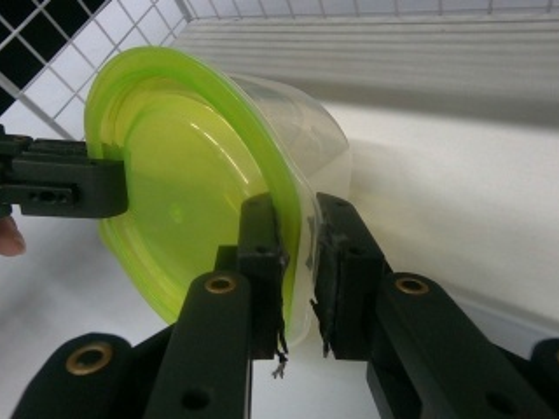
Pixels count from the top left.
the point at (70, 243) distance from lens: 0.250 metres.
the point at (346, 344) distance from lens: 0.080 metres.
the point at (552, 53) distance from lens: 0.183 metres.
the point at (509, 224) distance from lens: 0.149 metres.
the point at (39, 254) distance from lens: 0.256 metres.
the point at (503, 151) distance from lens: 0.165 metres.
the point at (149, 63) camera range: 0.114 metres.
range the point at (70, 243) to the point at (509, 224): 0.252 metres.
